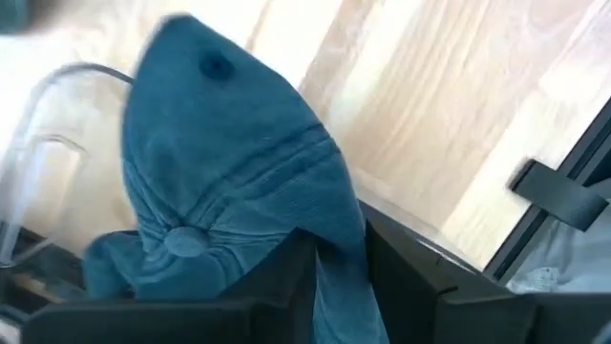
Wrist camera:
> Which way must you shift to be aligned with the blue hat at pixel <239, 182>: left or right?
left
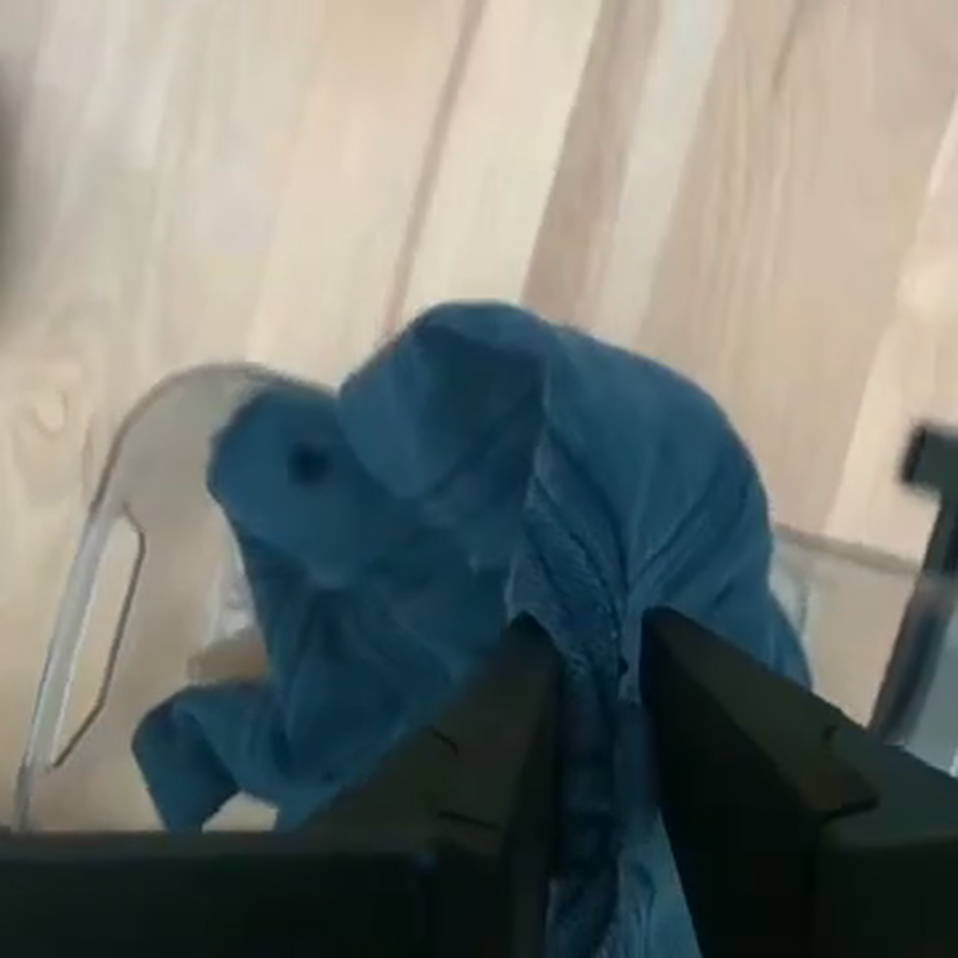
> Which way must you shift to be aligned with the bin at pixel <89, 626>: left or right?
left
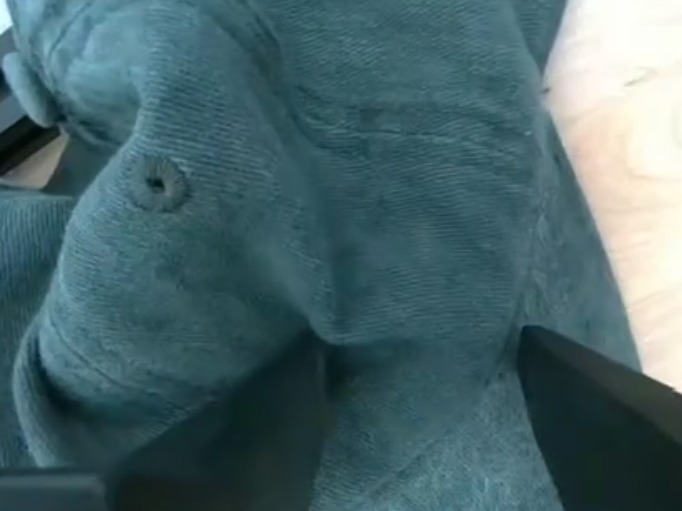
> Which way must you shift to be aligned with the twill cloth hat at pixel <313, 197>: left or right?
left
